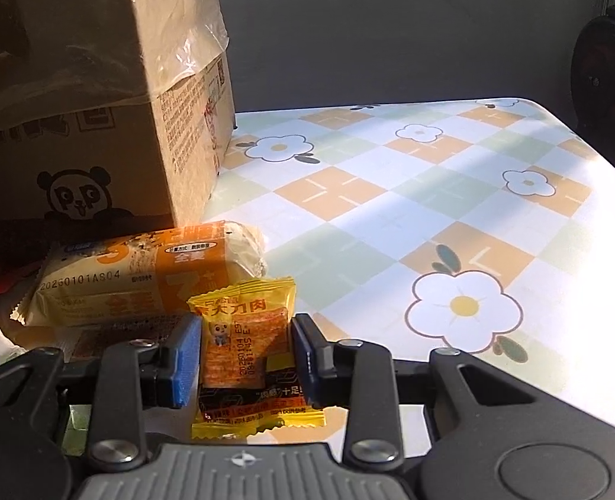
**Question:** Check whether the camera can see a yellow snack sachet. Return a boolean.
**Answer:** True

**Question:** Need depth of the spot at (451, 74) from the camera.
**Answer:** Close to 146.6 centimetres.

